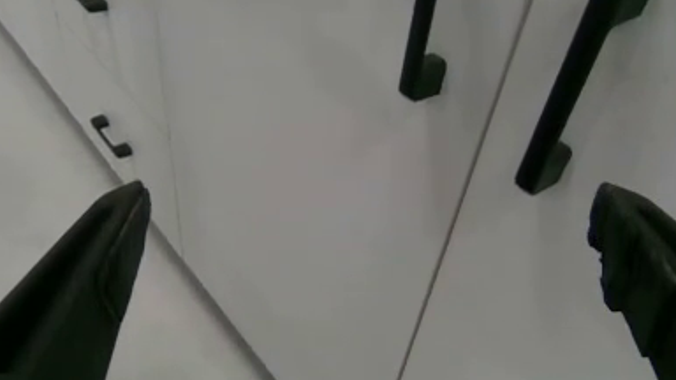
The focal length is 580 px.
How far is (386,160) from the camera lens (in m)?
0.359

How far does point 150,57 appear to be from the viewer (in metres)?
0.643

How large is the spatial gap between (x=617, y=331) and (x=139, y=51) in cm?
57.9

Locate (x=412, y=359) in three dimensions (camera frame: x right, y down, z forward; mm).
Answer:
(54, 125, 419)

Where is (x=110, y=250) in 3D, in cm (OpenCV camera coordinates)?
(-4.0, 1.1, 9.9)

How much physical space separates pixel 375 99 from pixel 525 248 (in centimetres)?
12.4

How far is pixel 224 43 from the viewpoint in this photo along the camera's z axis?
48.5cm

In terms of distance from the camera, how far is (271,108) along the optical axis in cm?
45.8

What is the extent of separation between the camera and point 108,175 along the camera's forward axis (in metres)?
1.060

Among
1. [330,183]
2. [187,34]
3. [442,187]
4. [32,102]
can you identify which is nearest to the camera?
[442,187]

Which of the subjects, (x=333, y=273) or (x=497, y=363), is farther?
(x=333, y=273)

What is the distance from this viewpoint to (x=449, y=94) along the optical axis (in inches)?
11.53

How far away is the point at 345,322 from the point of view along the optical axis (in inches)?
19.31

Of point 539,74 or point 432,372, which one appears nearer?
point 539,74

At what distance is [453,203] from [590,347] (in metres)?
0.101

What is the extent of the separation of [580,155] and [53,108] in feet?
3.908

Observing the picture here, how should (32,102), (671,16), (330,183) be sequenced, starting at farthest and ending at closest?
(32,102) → (330,183) → (671,16)

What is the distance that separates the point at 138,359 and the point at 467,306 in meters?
0.607

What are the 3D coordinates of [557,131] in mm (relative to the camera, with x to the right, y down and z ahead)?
(84, -23, 224)

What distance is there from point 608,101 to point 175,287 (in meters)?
0.789

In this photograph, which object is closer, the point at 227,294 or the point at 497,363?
the point at 497,363

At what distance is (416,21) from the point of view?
0.878 ft

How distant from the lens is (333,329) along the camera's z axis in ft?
1.692
